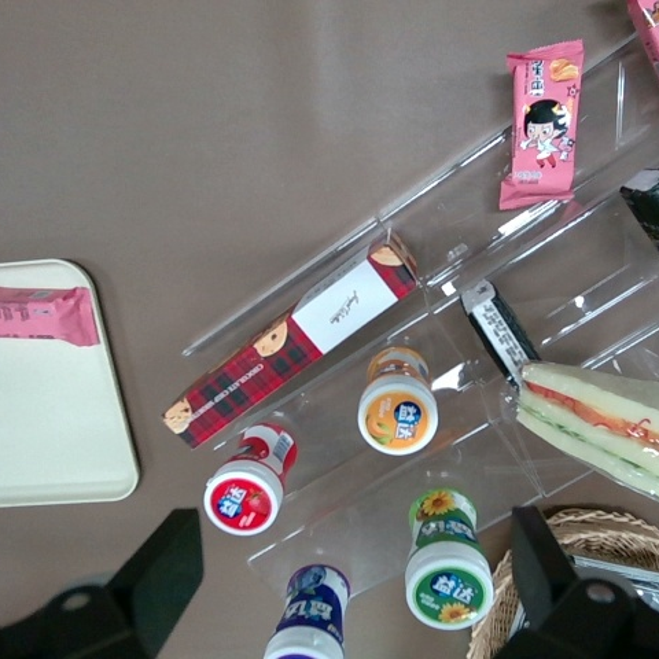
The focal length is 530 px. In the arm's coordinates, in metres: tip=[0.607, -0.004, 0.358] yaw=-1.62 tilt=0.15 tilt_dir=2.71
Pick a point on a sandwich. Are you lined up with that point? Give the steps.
Sandwich: at (636, 442)
Spot straight below the gripper: (407, 283)
Offset right in the picture ≈ 0.143 m
Offset up in the picture ≈ -0.057 m
Picture right, in the arm's axes = (cos(yaw), sin(yaw)) = (cos(-1.62), sin(-1.62)) = (-0.049, -0.999)
Picture up, in the arm's axes = (-sin(yaw), cos(yaw)) = (0.999, -0.049)
Move = offset right × picture right + offset up × picture up = 0.143 × (-0.049, -0.999) + (-0.057) × (0.999, -0.049) = (-0.064, -0.140) m
Target = tip + move = (0.607, -0.004) + (-0.064, -0.140) = (0.543, -0.144) m
Distance to move = √((-0.064)² + (-0.140)²) = 0.154 m
Lined up (within 0.02 m)? 0.154 ≥ 0.02, so no
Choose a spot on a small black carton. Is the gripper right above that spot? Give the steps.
Small black carton: at (500, 326)
Spot straight below the gripper: (407, 283)
Offset right in the picture ≈ 0.070 m
Offset up in the picture ≈ -0.005 m
Picture right, in the arm's axes = (cos(yaw), sin(yaw)) = (cos(-1.62), sin(-1.62)) = (-0.049, -0.999)
Picture up, in the arm's axes = (-sin(yaw), cos(yaw)) = (0.999, -0.049)
Move = offset right × picture right + offset up × picture up = 0.070 × (-0.049, -0.999) + (-0.005) × (0.999, -0.049) = (-0.008, -0.070) m
Target = tip + move = (0.607, -0.004) + (-0.008, -0.070) = (0.599, -0.074) m
Distance to move = √((-0.008)² + (-0.070)²) = 0.070 m
Lined up (within 0.02 m)? 0.070 ≥ 0.02, so no
